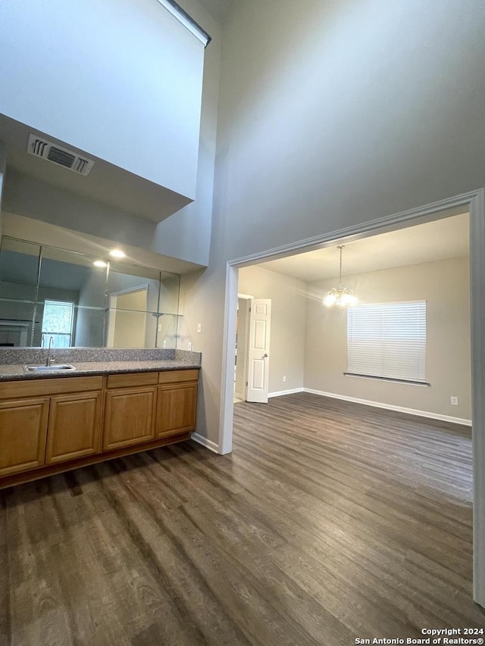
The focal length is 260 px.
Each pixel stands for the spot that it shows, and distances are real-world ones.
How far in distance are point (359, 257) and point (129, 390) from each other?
4.16 m

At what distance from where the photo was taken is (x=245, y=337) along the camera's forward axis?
560cm

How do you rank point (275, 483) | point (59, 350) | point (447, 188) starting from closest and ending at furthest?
1. point (447, 188)
2. point (275, 483)
3. point (59, 350)

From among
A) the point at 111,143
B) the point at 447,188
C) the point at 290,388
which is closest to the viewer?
the point at 447,188

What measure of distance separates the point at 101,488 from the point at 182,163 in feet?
9.44

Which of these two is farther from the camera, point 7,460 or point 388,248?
point 388,248

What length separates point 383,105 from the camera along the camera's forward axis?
189 cm

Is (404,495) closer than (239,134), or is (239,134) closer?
(404,495)

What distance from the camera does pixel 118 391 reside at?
8.66 ft

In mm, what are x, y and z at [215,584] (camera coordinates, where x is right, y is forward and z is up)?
(-141, 1363, -1369)

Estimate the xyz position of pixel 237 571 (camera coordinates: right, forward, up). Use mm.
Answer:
(-27, 1441, -1376)

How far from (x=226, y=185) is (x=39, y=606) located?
3.68 meters

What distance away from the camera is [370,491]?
228cm

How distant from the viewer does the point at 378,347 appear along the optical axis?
528 centimetres

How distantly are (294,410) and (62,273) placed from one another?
13.5ft

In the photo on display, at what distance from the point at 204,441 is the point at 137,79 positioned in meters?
3.50

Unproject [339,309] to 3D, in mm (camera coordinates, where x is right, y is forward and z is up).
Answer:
(2220, 5934, 311)

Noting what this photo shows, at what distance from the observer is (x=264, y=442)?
3.23 m

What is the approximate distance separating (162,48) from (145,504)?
3.66 meters

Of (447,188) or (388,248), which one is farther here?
(388,248)

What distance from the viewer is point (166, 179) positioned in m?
2.22

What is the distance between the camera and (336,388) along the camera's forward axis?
5832mm

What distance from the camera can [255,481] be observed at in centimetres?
237
